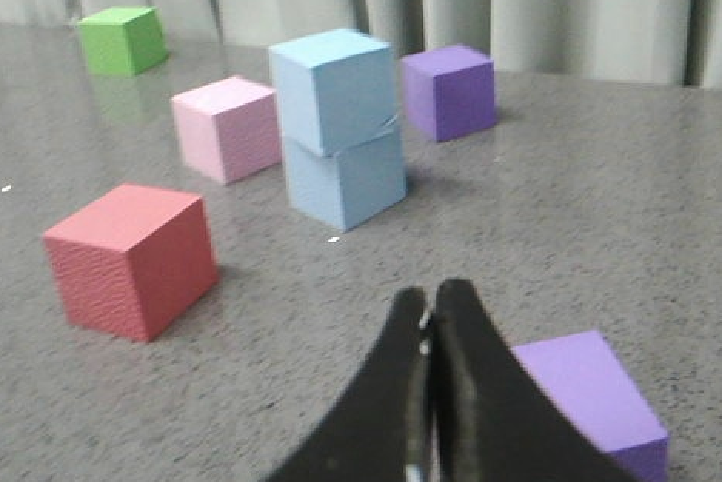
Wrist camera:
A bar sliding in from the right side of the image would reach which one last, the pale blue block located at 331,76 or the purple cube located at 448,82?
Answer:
The pale blue block
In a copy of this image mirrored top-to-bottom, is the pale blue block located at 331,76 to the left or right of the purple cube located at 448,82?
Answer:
Left
